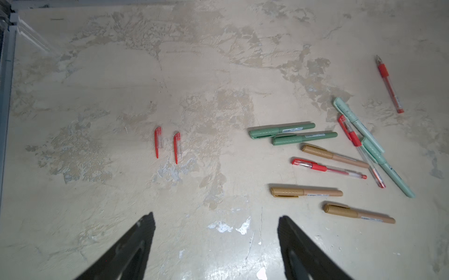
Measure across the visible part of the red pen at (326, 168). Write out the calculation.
True span ≈ 15.3 cm
Endpoints: (292, 160), (366, 178)
Apparent span = sqrt((366 - 292)^2 + (178 - 160)^2) = 76 px
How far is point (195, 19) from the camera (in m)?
0.349
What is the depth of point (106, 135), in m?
0.275
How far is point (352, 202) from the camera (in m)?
0.295
